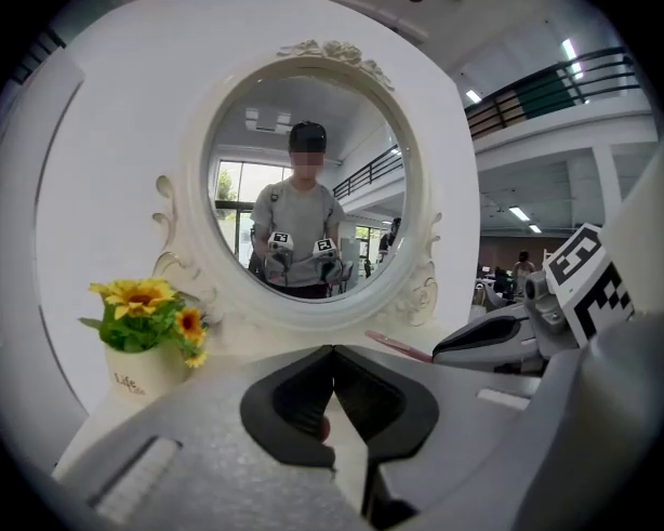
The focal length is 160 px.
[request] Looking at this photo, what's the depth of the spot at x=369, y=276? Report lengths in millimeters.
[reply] 355
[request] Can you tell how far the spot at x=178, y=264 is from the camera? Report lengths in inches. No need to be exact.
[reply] 8
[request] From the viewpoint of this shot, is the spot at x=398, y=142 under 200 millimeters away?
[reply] No.
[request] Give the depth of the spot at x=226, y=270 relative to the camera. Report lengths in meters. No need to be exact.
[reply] 0.23
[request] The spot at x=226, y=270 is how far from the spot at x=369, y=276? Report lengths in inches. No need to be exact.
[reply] 11
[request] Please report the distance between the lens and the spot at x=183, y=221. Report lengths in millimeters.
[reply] 198
